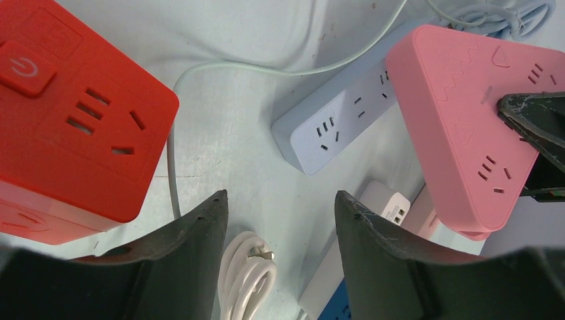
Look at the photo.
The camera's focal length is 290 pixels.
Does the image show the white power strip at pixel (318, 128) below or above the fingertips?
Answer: Above.
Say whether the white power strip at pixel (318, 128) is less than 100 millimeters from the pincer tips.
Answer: Yes.
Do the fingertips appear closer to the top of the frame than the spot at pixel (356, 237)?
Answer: Yes.
